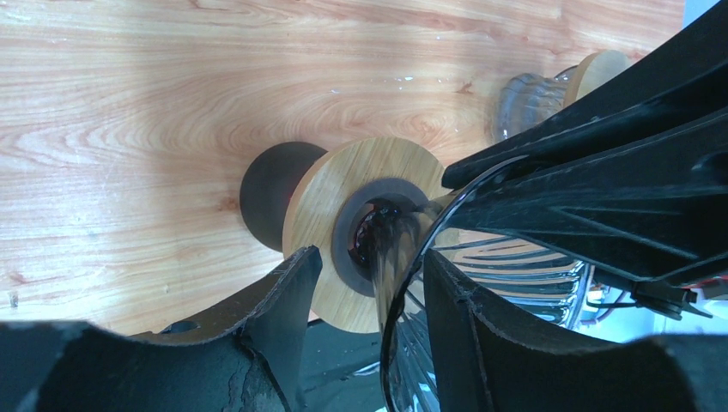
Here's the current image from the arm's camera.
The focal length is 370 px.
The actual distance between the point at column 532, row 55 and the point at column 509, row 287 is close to thirty-eight centimetres.
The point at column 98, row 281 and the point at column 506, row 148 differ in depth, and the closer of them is the point at column 506, row 148.
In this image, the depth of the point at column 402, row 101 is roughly thirty-five centimetres.
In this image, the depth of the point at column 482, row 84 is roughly forty centimetres.
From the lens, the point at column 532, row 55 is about forty-four centimetres away.
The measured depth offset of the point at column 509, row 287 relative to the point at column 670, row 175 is six centimetres.
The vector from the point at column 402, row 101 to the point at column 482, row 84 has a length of eleven centimetres.
